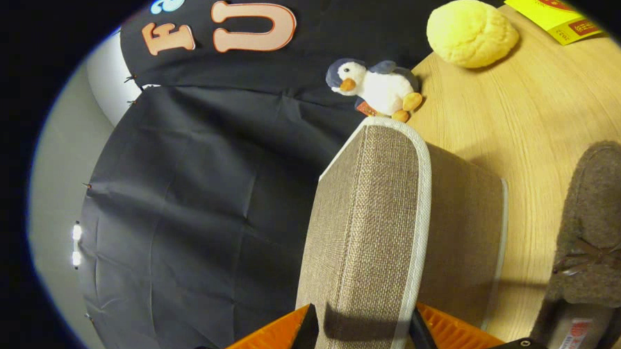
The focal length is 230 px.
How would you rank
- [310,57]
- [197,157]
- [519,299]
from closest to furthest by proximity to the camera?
[519,299], [310,57], [197,157]

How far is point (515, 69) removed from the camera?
185 mm

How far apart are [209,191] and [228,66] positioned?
592mm

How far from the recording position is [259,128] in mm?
954

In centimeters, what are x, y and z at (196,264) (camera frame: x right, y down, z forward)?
(-44.5, 34.7, 70.9)

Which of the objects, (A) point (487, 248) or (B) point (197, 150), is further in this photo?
(B) point (197, 150)

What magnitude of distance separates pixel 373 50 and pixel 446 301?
743mm

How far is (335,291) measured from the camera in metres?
0.115

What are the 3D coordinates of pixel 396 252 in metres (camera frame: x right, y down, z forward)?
(0.047, 0.050, 0.113)

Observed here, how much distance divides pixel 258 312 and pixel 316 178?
0.634m

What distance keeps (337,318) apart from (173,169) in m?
0.955

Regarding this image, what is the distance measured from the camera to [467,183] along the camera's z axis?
167 millimetres

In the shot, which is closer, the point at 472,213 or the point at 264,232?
the point at 472,213

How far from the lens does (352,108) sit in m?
0.932

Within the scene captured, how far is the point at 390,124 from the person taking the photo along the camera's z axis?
145 mm

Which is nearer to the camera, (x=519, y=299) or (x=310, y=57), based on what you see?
(x=519, y=299)

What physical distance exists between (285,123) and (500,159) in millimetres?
855

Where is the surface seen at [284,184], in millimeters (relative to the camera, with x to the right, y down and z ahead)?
(-101, 40, 879)

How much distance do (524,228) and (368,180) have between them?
7.28 inches

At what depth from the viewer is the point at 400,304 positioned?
10.0cm

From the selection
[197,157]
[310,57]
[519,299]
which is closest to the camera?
[519,299]

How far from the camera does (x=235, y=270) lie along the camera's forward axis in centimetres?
72.4

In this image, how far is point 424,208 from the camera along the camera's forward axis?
0.121 meters
